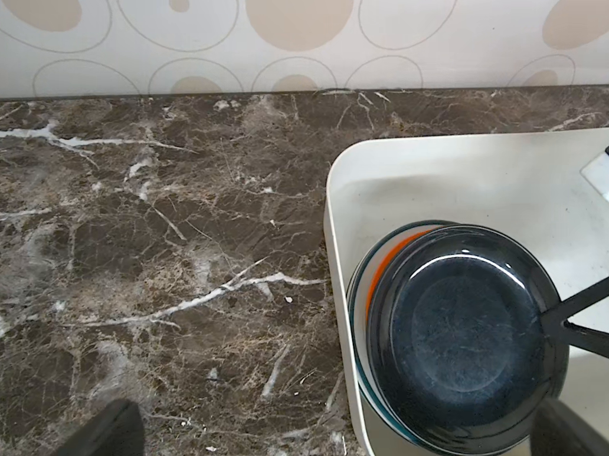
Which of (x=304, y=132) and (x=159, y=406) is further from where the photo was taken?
(x=304, y=132)

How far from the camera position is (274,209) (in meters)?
0.398

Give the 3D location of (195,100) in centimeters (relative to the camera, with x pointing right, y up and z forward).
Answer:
(-11.7, 13.1, 43.5)

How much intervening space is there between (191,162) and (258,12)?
0.154 meters

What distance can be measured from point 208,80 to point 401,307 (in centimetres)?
30.8

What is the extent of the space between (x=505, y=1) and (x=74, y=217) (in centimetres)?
47.6

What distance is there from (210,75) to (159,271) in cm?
20.7

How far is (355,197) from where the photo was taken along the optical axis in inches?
15.93

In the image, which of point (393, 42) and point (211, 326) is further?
point (393, 42)

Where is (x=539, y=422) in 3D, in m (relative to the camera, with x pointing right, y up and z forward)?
(0.055, -0.042, 0.092)

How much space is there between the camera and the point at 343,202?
0.401m

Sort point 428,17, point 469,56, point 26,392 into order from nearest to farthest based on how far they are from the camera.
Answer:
1. point 26,392
2. point 428,17
3. point 469,56

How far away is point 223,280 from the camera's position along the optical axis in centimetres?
37.0

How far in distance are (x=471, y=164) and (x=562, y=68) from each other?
0.782 feet

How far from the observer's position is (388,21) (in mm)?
402

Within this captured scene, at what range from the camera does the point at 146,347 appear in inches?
13.61

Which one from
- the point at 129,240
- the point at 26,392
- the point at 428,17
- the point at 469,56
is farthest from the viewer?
the point at 469,56

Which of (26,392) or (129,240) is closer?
(26,392)

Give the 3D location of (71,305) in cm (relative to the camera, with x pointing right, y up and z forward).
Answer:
(-19.2, -5.9, 35.3)

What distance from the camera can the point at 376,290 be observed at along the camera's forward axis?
1.050 feet

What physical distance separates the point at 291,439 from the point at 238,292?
0.120m

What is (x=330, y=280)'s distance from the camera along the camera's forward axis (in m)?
0.377

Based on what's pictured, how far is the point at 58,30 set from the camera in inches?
14.62
